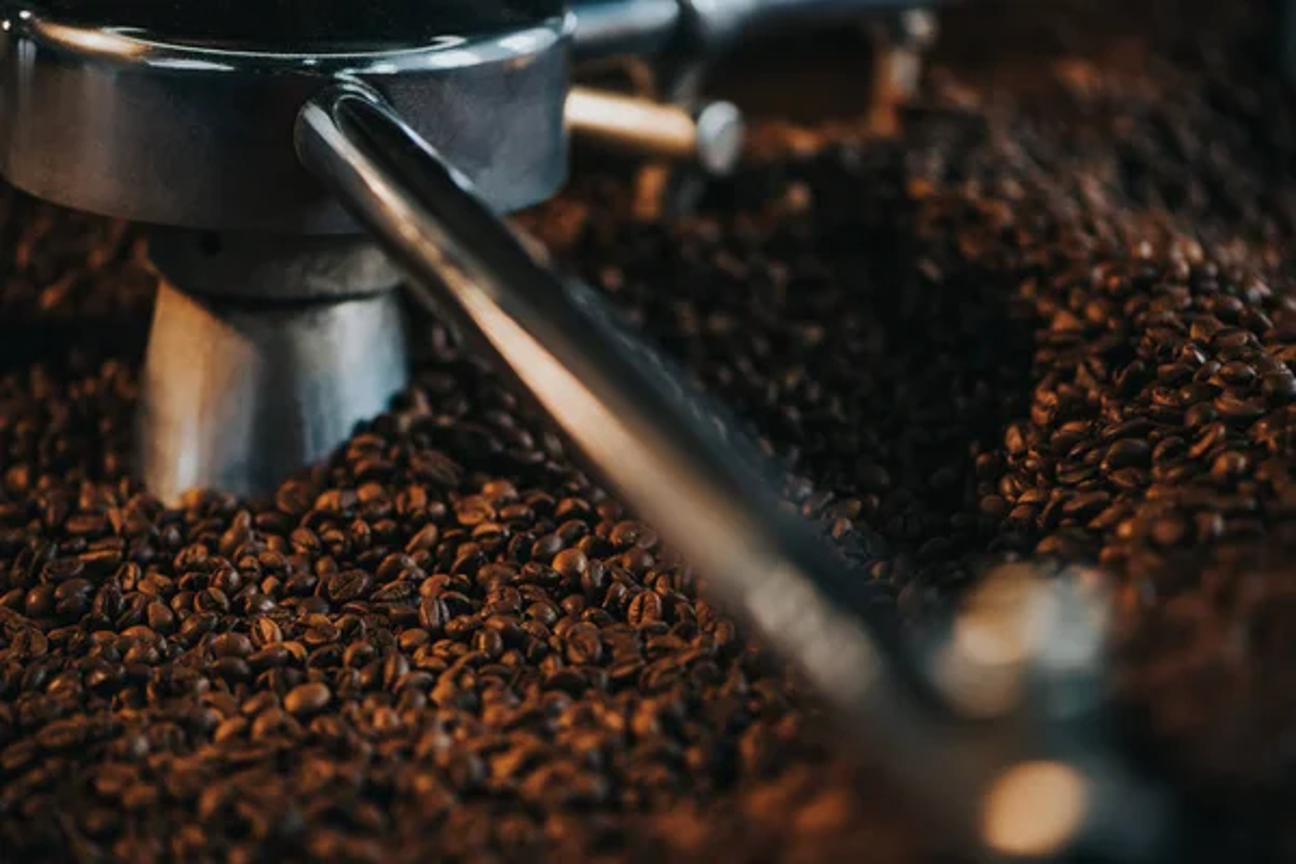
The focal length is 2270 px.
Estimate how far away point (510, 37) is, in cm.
52.9
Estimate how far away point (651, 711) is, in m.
0.441
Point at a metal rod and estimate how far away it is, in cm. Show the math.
Location: (659, 128)
Endpoints: (567, 109), (741, 145)
Size in pixels = sqrt((741 - 567)**2 + (145 - 109)**2) = 178 px
Real size ~ 5.0 cm
Depth = focal length * real size / size in pixels = 2270 * 5.0 / 178 = 63.8 cm
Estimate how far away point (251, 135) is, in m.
0.501
